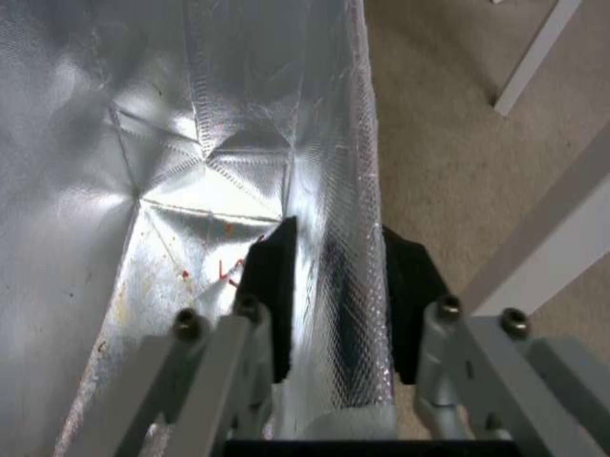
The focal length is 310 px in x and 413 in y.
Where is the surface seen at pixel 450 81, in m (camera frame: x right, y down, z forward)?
(0.319, -0.248, 0.674)

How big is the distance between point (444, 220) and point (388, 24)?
0.453m

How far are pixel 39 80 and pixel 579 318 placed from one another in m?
0.643

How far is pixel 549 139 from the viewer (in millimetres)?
638

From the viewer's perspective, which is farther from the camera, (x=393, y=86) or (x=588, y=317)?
(x=393, y=86)

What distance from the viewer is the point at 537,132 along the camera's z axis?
64.4 centimetres

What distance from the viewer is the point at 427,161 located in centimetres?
53.2

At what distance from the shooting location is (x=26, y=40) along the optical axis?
0.725 ft

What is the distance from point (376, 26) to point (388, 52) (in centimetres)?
8.1

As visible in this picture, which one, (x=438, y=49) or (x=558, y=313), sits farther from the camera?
(x=438, y=49)

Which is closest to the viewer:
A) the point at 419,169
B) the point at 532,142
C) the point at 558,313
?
the point at 558,313

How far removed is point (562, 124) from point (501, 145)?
0.697 ft

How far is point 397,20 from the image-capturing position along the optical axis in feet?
2.483

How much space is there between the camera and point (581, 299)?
440 millimetres

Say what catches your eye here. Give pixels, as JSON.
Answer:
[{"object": "foil wall", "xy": [336, 190]}]

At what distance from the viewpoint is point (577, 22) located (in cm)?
96.2

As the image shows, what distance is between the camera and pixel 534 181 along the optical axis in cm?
56.3

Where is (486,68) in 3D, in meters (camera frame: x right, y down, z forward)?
(0.435, -0.293, 0.733)
